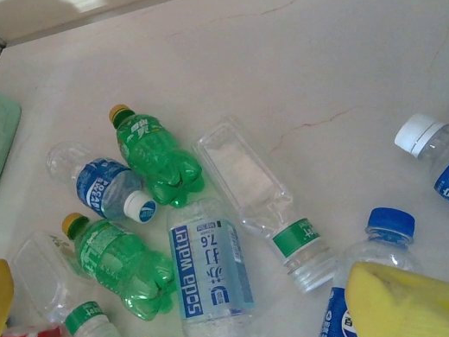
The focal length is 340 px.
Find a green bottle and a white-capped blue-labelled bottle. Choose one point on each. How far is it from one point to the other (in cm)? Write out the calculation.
Green bottle: at (171, 171), depth ~ 33.8 cm
White-capped blue-labelled bottle: at (104, 184), depth ~ 36.7 cm
Difference across the image ~ 7.5 cm
Depth difference = 36.7 - 33.8 = 2.9 cm
Straight-line distance = sqrt(difference across the image**2 + depth difference**2) = sqrt(7.5**2 + 2.9**2) = 8.0 cm
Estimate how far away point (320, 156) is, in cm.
32.6
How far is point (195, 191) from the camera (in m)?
0.36
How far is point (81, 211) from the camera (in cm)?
45.1
